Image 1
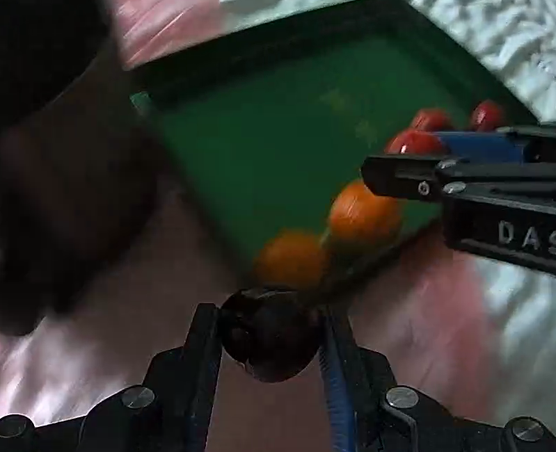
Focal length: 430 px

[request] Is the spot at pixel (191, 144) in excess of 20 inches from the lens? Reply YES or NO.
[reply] NO
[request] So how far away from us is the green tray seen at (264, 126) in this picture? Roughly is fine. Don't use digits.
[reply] thirteen inches
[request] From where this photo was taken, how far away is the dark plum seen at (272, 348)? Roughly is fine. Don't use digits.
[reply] four inches
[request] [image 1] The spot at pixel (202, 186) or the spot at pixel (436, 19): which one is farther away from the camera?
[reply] the spot at pixel (436, 19)
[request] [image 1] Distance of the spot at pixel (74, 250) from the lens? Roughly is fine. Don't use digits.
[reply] nine inches
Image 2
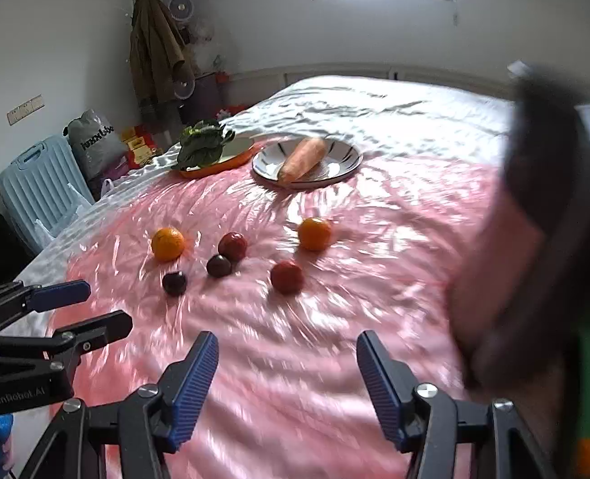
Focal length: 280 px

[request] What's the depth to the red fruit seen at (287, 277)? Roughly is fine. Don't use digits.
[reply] ten inches
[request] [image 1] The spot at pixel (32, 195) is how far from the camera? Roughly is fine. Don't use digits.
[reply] seven inches
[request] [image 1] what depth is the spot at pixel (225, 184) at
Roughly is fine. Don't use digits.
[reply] twelve inches
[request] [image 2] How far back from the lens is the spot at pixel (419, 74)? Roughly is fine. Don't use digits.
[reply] fifty-eight inches
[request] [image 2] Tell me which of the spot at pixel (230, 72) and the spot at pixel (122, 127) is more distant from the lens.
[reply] the spot at pixel (230, 72)
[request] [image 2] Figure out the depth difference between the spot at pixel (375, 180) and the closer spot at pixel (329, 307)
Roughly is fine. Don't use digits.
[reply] six inches
